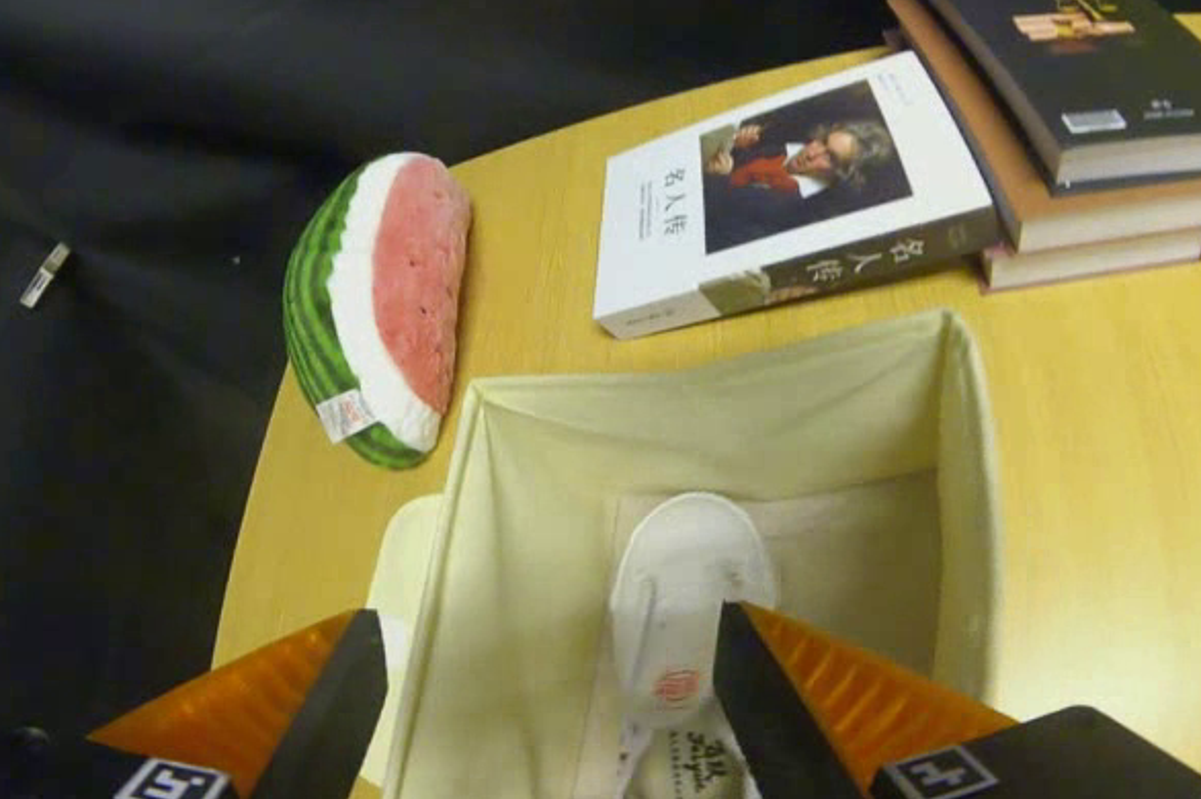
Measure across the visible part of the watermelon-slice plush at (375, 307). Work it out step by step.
True size ≈ 13.7 cm
Edges: (283, 297), (456, 316)
Size in the image = √((456 - 283)² + (316 - 297)²) = 174 px
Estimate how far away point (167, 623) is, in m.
0.815
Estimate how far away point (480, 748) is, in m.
0.247
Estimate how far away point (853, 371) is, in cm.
22.1
